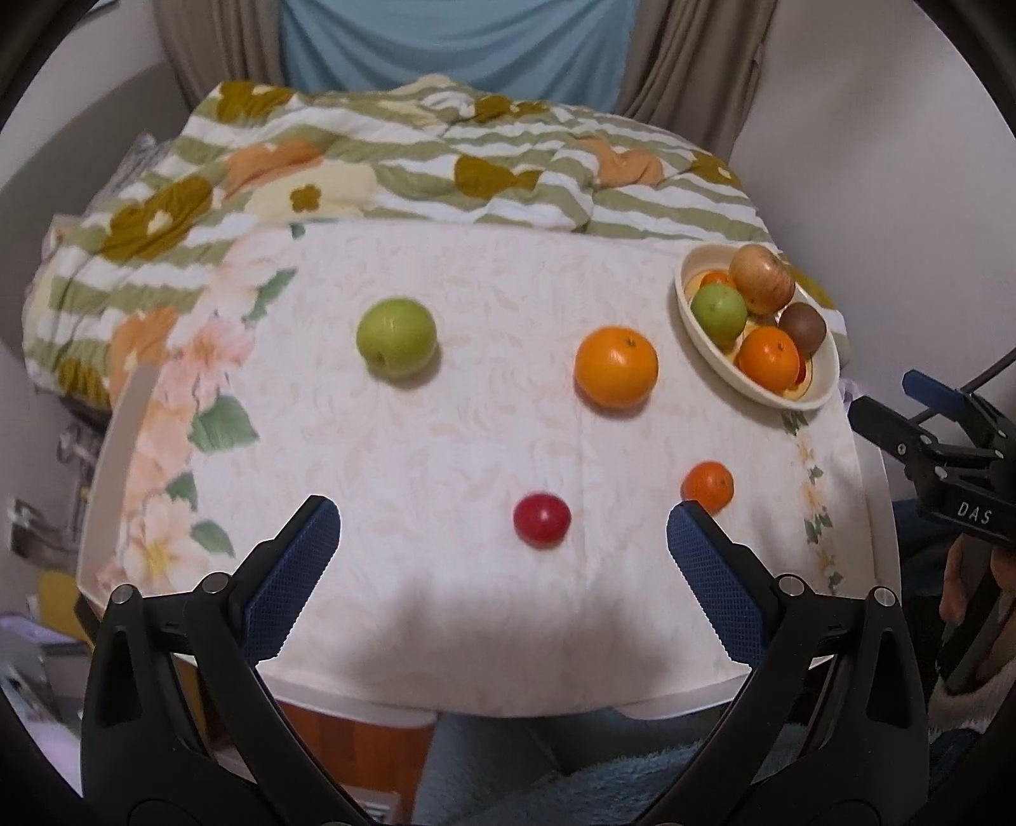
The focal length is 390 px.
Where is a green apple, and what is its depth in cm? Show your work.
Pixel: (395, 339)
Edge pixels: (386, 299), (408, 380)
Apparent span = sqrt((408 - 386)^2 + (380 - 299)^2) = 84 px
Physical span: about 5.6 cm
Distance = focal length * physical span / apparent span = 390 * 5.6 / 84 = 26.0 cm
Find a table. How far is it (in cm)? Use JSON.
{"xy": [445, 636], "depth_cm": 18.9}
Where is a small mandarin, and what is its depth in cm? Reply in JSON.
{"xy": [707, 487], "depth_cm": 22.4}
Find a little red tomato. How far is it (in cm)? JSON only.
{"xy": [541, 518], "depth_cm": 20.7}
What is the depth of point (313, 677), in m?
0.16
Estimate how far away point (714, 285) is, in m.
0.28
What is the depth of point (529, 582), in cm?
21.0
